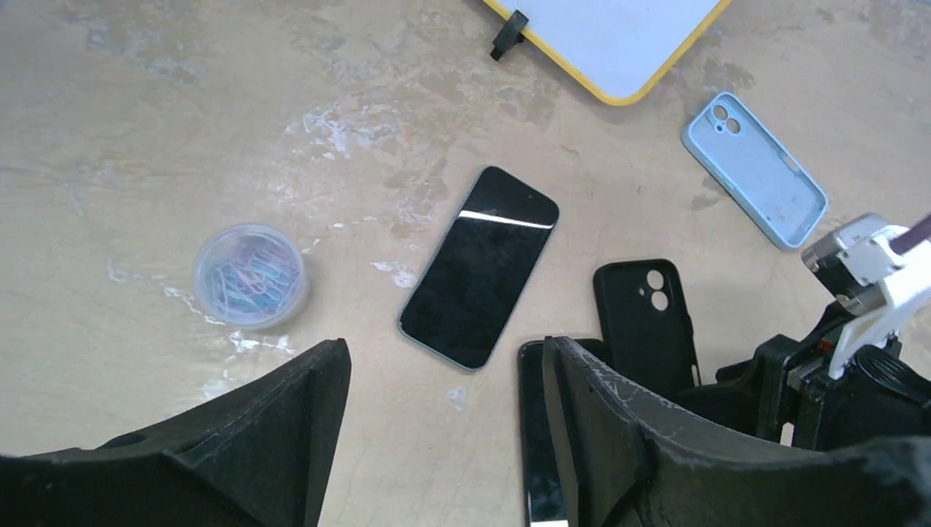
The horizontal offset in the image from the tool tip to the black phone case near (x=645, y=332) is 15 cm right.
The distance between the lens and the black phone case near (x=645, y=332) is 38 cm.
